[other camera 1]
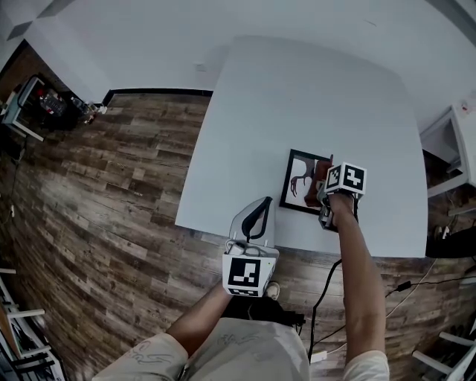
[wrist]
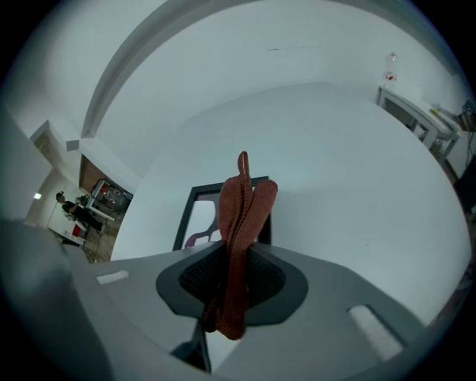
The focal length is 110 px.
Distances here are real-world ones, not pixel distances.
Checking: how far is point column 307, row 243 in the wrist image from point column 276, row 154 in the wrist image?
0.152 metres.
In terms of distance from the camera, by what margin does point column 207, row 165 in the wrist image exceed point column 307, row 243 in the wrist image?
0.134 metres.
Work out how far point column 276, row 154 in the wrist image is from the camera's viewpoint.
0.196 metres.
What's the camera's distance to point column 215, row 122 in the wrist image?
0.406 metres.
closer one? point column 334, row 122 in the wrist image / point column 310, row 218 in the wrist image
Point column 310, row 218 in the wrist image.
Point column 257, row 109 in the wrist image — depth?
0.366 metres.
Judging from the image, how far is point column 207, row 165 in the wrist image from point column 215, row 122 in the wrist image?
0.268 metres.
